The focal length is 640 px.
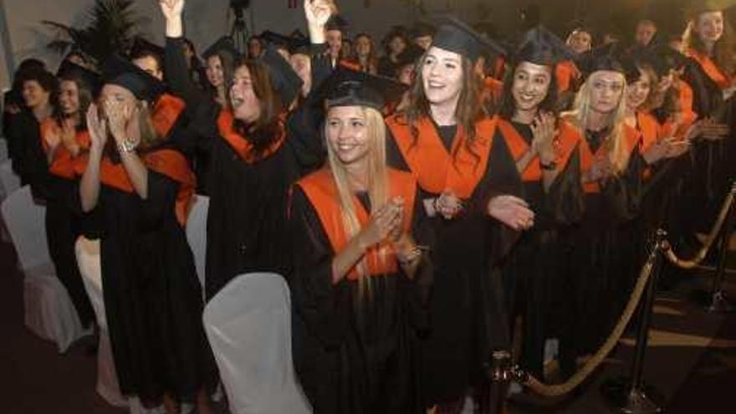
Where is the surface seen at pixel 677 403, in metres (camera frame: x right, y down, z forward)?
(1.98, 1.26, 4.11)

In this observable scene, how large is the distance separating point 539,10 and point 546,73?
12.0m

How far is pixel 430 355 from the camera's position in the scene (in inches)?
136

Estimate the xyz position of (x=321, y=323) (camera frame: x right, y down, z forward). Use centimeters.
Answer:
(-20, 49, 270)

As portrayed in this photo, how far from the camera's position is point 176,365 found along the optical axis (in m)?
3.74

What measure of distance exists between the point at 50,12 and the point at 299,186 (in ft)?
29.1

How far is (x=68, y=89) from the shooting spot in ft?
14.8

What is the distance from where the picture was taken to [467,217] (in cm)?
334

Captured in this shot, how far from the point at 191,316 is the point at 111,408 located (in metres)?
1.04

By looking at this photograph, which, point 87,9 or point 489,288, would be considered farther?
point 87,9

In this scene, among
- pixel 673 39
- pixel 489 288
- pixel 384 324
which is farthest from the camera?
pixel 673 39

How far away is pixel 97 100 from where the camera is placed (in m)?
3.52

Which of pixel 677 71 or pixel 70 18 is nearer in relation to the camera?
pixel 677 71

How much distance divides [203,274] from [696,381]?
3.35 m

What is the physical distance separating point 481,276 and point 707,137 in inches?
115

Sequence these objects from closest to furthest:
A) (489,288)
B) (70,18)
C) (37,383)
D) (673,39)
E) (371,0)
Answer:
(489,288) < (37,383) < (673,39) < (70,18) < (371,0)

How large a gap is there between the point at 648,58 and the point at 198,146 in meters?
3.20

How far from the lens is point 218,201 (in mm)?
3744

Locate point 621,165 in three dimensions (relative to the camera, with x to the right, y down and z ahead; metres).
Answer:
(1.53, -0.25, 3.87)

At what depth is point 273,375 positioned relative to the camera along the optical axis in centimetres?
273

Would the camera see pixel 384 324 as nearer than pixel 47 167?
Yes

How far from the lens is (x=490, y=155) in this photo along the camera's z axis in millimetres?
3295

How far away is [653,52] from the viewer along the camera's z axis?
15.4 ft
